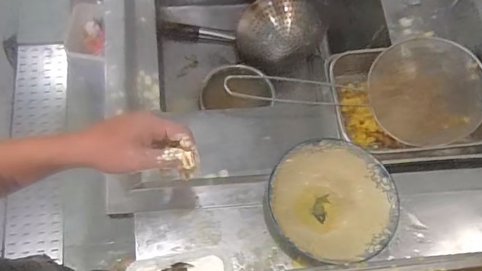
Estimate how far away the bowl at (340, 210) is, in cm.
68.7
